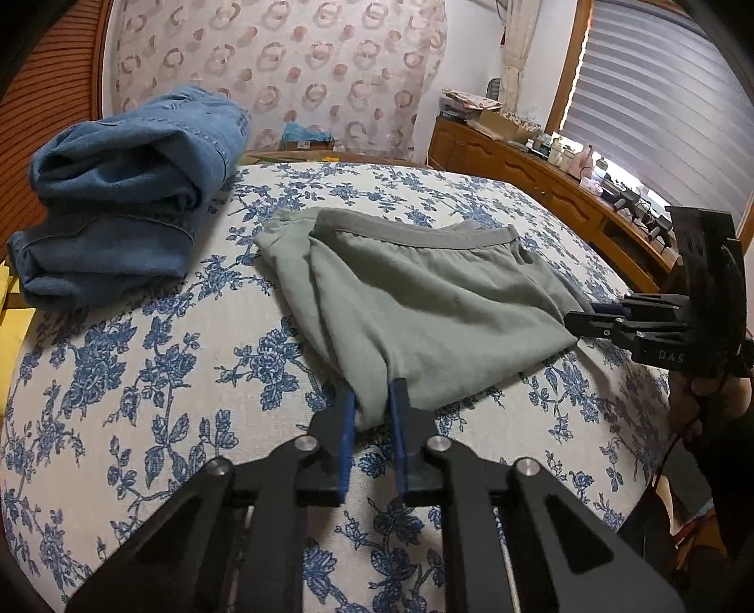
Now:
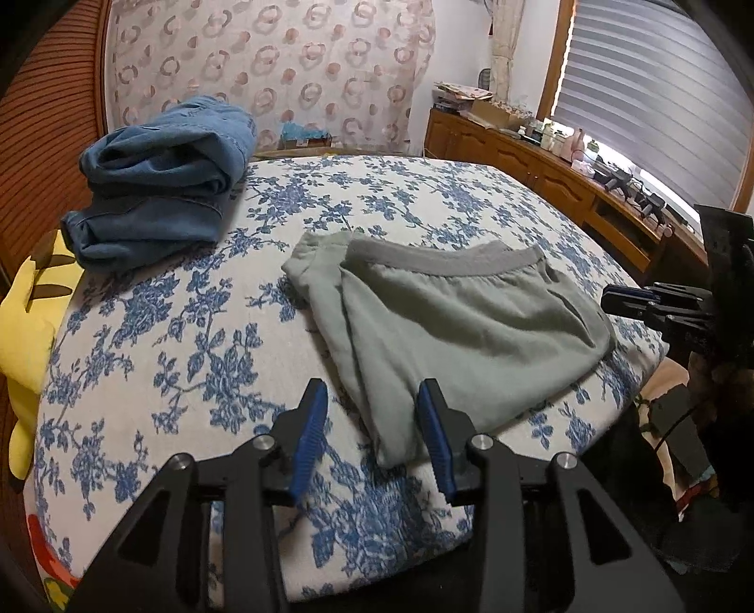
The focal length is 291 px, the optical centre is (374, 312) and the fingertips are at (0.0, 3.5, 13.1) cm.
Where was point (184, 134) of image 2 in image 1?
[143, 132]
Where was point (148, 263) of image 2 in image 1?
[101, 302]
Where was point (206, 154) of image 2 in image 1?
[171, 159]
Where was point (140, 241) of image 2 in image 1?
[91, 274]
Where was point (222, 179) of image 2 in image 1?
[191, 193]
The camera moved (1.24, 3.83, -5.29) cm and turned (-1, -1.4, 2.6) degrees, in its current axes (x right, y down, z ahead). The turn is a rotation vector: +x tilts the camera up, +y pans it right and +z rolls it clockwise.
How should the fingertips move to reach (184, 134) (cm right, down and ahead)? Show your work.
Same point in image 1: (143, 132)
Lens distortion: too large to triangulate
Depth by eye: about 15.3 cm
Right of the camera: about -14.4 cm
Down from the camera: about -13.5 cm
From the fingertips = (right, down, depth) - fingertips = (-14.4, -13.5, 15.3) - (0.0, 3.5, 13.1) = (-14.4, -17.0, 2.2) cm
Between the fingers? no
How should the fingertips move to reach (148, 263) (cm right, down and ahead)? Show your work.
Same point in image 1: (101, 302)
Lens distortion: too large to triangulate
Depth by eye: about 18.0 cm
Right of the camera: about -18.4 cm
Down from the camera: about -4.0 cm
From the fingertips = (right, down, depth) - fingertips = (-18.4, -4.0, 18.0) - (0.0, 3.5, 13.1) = (-18.4, -7.5, 4.9) cm
Between the fingers? no
